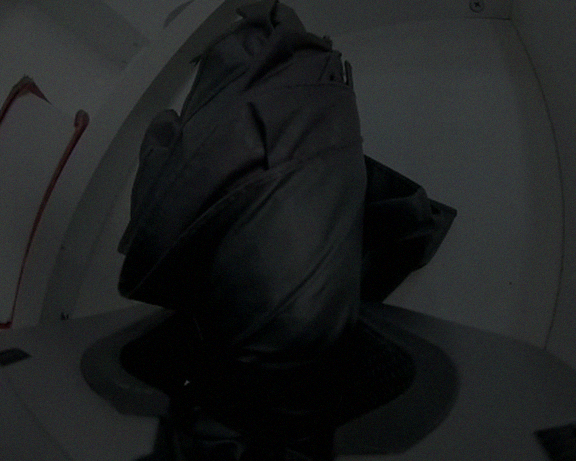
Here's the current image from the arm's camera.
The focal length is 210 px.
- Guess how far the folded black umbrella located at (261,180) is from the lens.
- 0.070 metres.
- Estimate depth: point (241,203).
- 0.072 metres.
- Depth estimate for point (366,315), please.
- 0.088 metres.
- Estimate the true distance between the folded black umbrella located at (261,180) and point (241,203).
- 0.010 metres.
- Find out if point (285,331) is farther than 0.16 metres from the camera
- No.
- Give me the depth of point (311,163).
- 0.075 metres.
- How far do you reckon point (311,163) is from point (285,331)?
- 0.061 metres.
